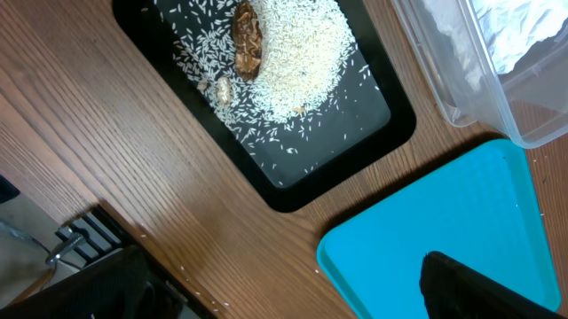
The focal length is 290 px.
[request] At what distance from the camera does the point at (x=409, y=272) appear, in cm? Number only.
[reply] 44.2
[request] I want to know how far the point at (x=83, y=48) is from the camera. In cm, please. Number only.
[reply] 27.4
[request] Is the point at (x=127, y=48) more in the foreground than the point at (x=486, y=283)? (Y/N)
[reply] N
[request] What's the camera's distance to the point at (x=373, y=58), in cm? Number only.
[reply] 30.1
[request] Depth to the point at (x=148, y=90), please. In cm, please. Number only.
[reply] 29.6
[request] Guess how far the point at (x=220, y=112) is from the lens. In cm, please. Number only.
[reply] 31.2
